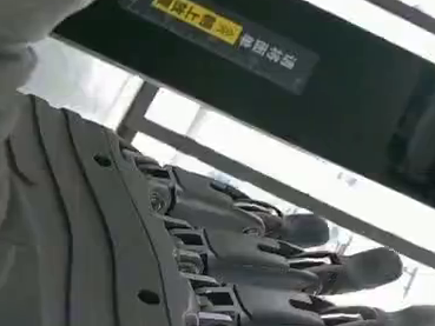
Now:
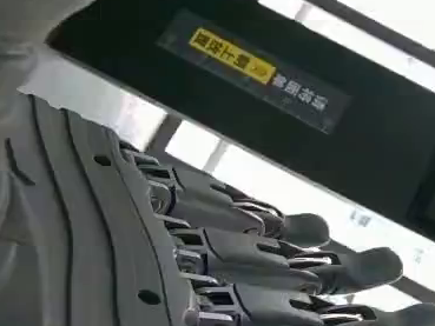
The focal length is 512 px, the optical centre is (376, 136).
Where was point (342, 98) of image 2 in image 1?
[310, 56]
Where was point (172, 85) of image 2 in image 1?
[138, 48]
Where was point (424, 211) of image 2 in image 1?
[397, 166]
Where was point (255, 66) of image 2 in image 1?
[221, 26]
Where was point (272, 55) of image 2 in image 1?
[240, 16]
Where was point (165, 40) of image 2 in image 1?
[127, 2]
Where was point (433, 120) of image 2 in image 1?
[403, 77]
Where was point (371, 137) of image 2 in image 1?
[342, 95]
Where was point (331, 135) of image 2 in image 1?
[301, 94]
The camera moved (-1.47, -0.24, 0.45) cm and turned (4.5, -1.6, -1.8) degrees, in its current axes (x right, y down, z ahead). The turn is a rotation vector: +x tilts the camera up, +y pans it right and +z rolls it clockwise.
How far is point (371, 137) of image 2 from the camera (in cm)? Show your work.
Same point in image 1: (342, 95)
Lens distortion: small
Without the rotation = (342, 95) rotated by (-4.5, 1.6, 1.8) degrees = (357, 135)
Disparity in x = 357 − 371 = -14 px
Pixels from centre = 357 − 376 = -19 px
Depth = (focal length × move right − pixels from centre × move ahead) / disparity = (512 × (-1.47) − (-19) × 0.45) / (-14) = (-752.64 − (-8.55)) / (-14) = -744.09 / (-14) = 53.1 cm
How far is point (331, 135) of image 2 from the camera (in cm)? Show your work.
Same point in image 1: (301, 94)
Lens distortion: small
Without the rotation = (301, 94) rotated by (-4.5, 1.6, 1.8) degrees = (317, 132)
Disparity in x = 317 − 331 = -14 px
Pixels from centre = 317 − 376 = -59 px
Depth = (focal length × move right − pixels from centre × move ahead) / disparity = (512 × (-1.47) − (-59) × 0.45) / (-14) = (-752.64 − (-26.55)) / (-14) = -726.09 / (-14) = 51.9 cm
